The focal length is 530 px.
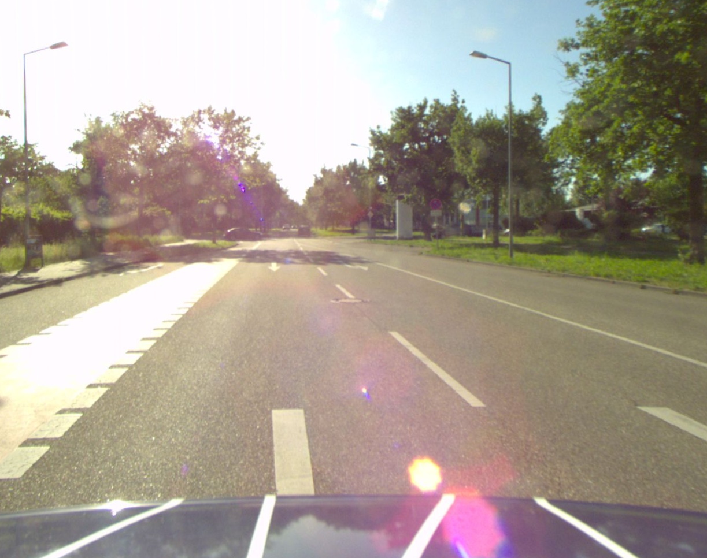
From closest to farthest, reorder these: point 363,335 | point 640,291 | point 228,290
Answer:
point 363,335, point 228,290, point 640,291

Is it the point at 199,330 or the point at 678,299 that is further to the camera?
the point at 678,299

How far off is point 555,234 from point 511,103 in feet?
70.5

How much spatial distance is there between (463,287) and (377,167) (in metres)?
25.0

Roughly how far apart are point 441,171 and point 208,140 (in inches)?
749

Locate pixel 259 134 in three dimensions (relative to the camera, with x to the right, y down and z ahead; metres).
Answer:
(-7.33, -10.93, 38.34)

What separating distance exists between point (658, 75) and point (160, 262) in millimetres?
20447

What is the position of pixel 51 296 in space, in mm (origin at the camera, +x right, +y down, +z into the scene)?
(-7877, 482, 12644)

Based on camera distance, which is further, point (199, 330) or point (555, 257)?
point (555, 257)

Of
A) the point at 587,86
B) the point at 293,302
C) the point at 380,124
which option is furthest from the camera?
the point at 380,124

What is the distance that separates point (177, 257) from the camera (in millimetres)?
27670

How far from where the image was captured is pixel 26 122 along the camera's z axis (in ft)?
58.7

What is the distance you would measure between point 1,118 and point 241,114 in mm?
24932

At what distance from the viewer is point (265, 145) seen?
38.5 meters

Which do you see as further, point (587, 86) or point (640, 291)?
point (587, 86)

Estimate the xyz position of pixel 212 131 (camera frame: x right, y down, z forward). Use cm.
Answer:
(-1048, -1077, 3660)

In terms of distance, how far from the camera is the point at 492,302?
12.0 metres

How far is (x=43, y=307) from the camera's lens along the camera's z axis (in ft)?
35.4

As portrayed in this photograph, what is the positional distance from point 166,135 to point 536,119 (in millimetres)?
29328

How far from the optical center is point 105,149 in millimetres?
31370

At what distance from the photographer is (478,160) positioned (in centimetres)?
2653

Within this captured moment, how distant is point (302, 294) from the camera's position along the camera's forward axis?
41.3 feet

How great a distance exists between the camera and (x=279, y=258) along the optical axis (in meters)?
25.1
